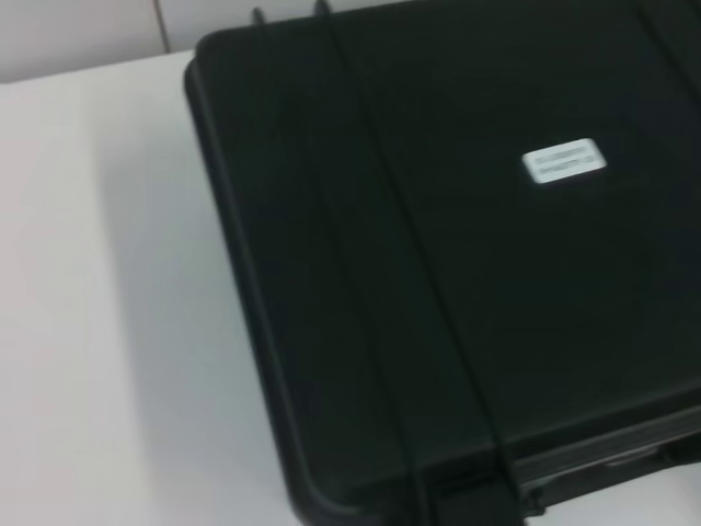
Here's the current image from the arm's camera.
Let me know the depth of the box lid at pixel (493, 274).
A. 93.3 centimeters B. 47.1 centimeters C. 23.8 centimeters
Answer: C
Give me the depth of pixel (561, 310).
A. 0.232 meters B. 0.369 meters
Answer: A
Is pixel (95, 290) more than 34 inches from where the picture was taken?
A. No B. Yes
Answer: A
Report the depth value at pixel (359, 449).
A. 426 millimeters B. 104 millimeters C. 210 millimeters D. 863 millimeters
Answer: C
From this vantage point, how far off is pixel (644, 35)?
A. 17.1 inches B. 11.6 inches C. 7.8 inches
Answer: B
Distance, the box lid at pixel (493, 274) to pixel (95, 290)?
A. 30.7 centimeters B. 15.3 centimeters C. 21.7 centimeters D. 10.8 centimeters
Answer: C
